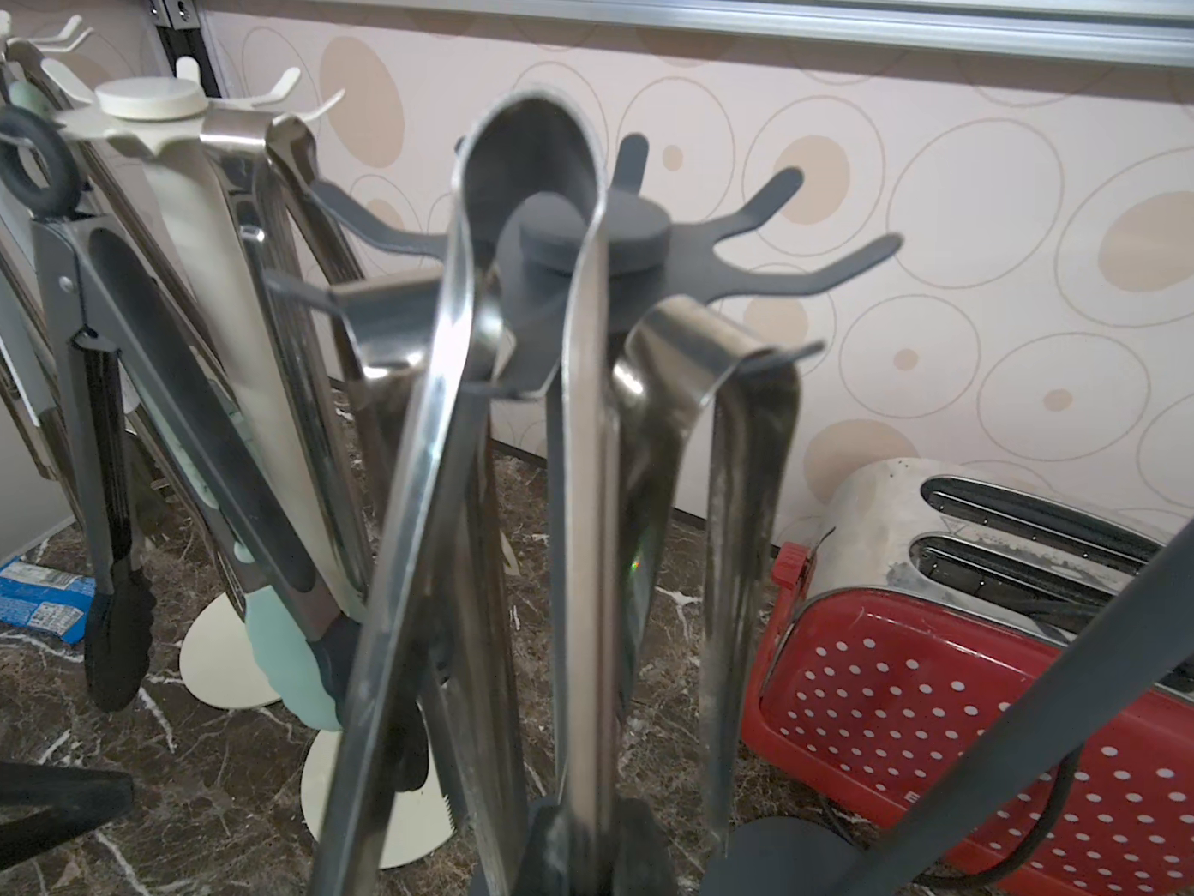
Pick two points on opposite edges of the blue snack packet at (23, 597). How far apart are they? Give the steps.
Real size ≈ 5.9 cm
Edge pixels: (16, 626), (32, 564)
Size in pixels = sqrt((32 - 16)^2 + (626 - 564)^2) = 64 px
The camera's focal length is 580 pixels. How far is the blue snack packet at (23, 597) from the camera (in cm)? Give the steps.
Distance from the camera = focal length * real size / size in pixels = 580 * 5.9 / 64 = 53.5 cm
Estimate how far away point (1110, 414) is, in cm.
43.5
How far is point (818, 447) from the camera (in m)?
0.566
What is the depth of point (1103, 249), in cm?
38.4
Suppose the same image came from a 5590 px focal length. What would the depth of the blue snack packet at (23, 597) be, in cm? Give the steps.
Distance from the camera = focal length * real size / size in pixels = 5590 * 5.9 / 64 = 515.3 cm
